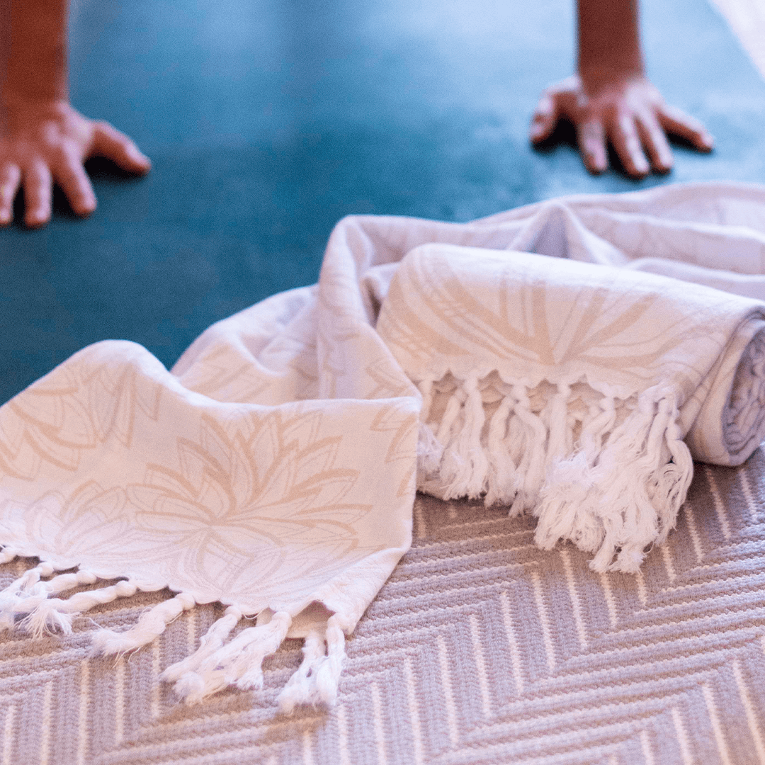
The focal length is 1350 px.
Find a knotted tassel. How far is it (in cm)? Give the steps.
Location: (235, 660)
Edges: (183, 697), (292, 622)
Size in the image = √((292 - 183)² + (697 - 622)²) = 132 px
Real size ≈ 8.0 cm
Distance = focal length · real size / size in the image = 1350 · 8.0 / 132 = 81.8 cm
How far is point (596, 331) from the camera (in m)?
0.922
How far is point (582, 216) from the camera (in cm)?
113.9
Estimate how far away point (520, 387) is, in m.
0.935
